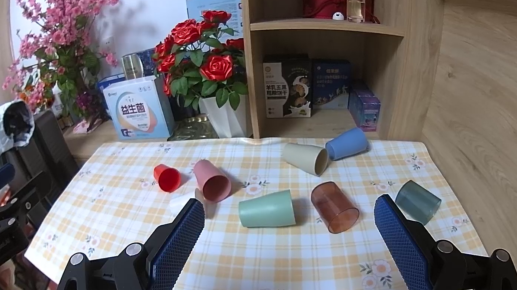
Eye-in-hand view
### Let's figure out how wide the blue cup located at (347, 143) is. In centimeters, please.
about 6.8 centimeters

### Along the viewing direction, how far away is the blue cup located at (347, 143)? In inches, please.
about 23.7 inches

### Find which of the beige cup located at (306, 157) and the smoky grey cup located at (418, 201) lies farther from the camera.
the beige cup

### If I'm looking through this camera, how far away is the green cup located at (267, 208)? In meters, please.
about 0.413 meters

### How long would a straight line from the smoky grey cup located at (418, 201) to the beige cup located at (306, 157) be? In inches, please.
about 11.0 inches

